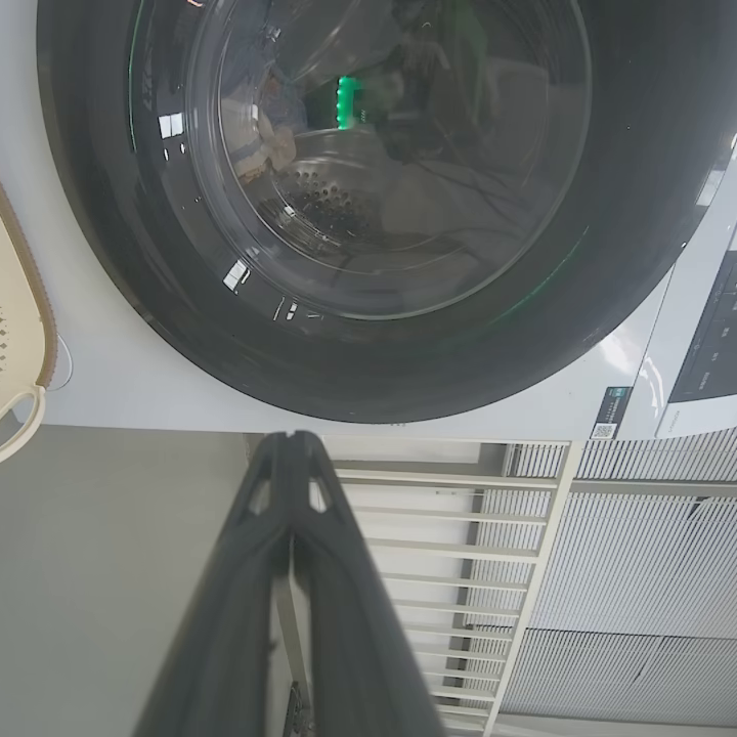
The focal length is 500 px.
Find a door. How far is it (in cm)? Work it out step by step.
Location: (632, 257)
Opposite edges: (73, 211), (699, 211)
Span in the image = 699 - 73 = 626 px
True span: about 45.4 cm
Distance = focal length * true span / span in the image = 500 * 45.4 / 626 = 36.3 cm
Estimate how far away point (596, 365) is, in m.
0.433
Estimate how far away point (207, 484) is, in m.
1.277
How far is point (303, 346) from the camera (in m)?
0.439
